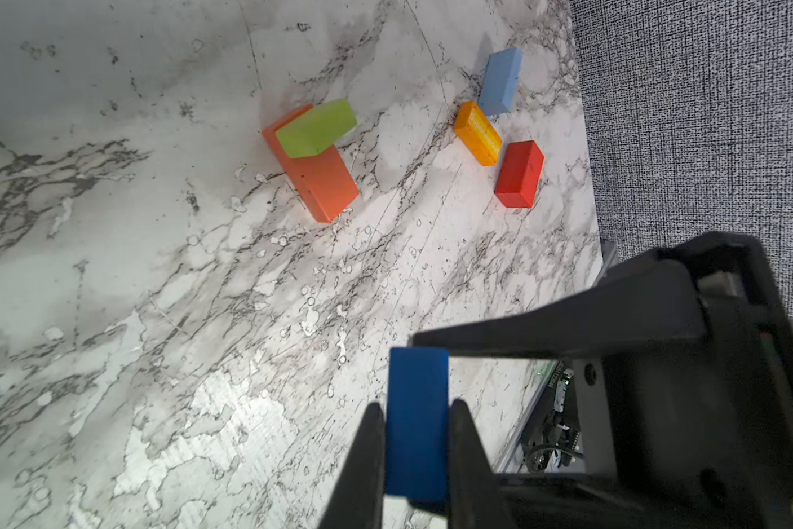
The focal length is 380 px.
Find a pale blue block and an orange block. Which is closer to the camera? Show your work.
Pale blue block: pixel (502, 69), depth: about 35.9 cm
Orange block: pixel (322, 177), depth: about 22.1 cm
Depths: 22.1 < 35.9
Closer to the camera: orange block
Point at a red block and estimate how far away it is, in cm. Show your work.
Location: (521, 170)
Endpoints: (511, 207), (527, 141)
Span in pixels = sqrt((527 - 511)^2 + (207 - 141)^2) = 68 px
True span: about 6.6 cm
Distance = focal length * true span / span in pixels = 380 * 6.6 / 68 = 36.9 cm
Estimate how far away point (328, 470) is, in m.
0.24
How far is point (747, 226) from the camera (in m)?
0.56
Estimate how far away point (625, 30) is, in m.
0.56
